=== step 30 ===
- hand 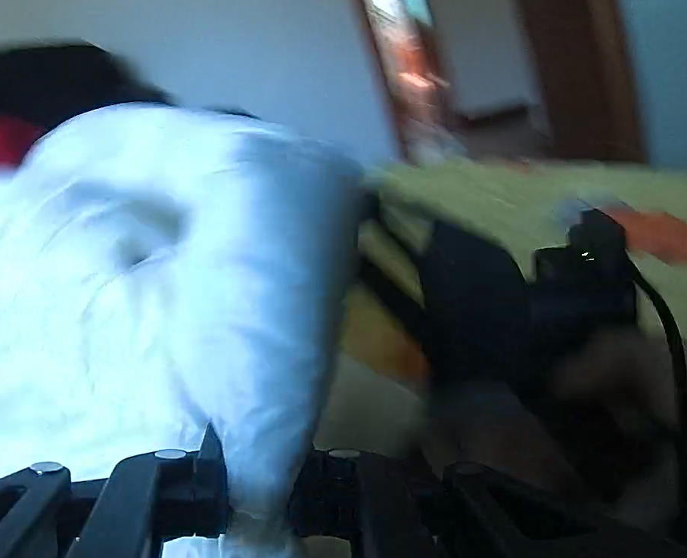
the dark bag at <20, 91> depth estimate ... 142 cm
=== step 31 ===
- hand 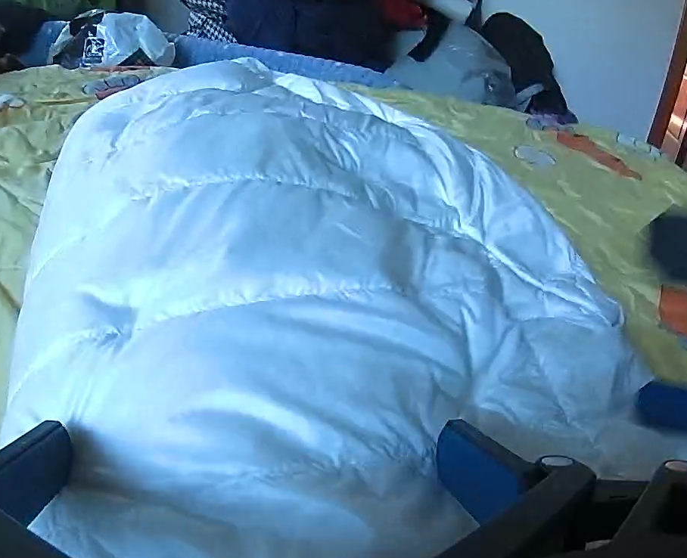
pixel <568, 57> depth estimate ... 191 cm
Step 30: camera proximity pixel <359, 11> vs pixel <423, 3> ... pixel <359, 11>
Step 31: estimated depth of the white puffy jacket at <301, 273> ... 16 cm
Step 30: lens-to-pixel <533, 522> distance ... 8 cm
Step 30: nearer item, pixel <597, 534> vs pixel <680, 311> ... pixel <597, 534>
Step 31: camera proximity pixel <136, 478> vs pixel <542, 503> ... pixel <542, 503>
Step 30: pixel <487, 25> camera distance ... 338 cm
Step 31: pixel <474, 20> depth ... 184 cm
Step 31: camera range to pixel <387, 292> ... 17 cm
